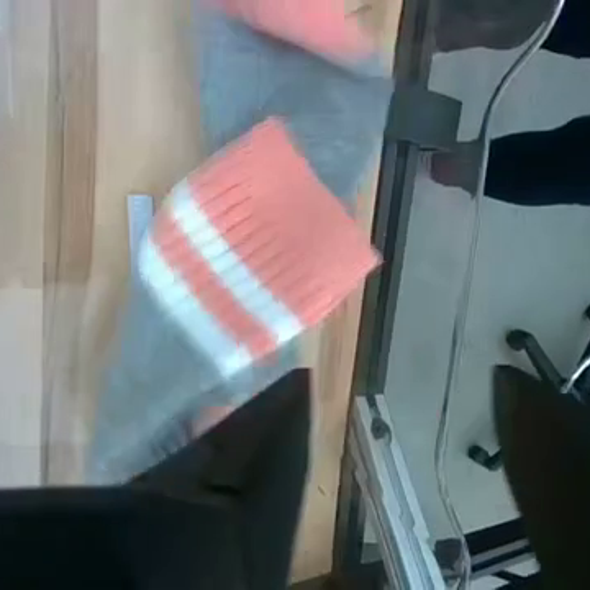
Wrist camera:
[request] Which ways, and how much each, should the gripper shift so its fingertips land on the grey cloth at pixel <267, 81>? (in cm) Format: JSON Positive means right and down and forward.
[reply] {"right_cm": -5.0, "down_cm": -6.6, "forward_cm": 14.8}
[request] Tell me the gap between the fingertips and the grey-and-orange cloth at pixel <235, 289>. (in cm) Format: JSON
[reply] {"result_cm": 13.6}
